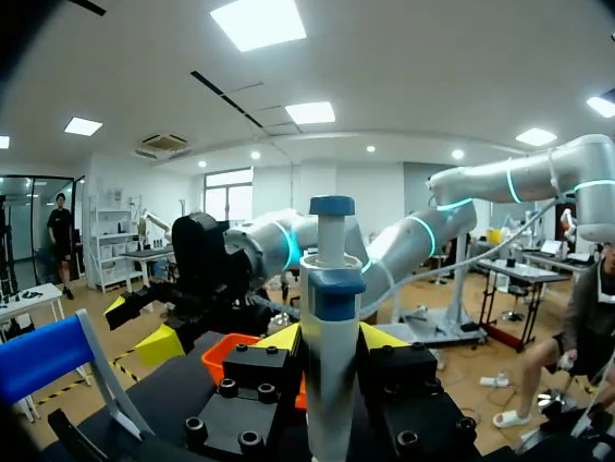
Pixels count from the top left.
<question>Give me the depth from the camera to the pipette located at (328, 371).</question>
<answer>9.0 centimetres.</answer>
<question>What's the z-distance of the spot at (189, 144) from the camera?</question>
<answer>375.5 centimetres.</answer>
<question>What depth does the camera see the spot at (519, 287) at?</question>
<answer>182.6 centimetres.</answer>
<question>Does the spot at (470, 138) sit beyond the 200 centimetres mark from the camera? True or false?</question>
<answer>True.</answer>
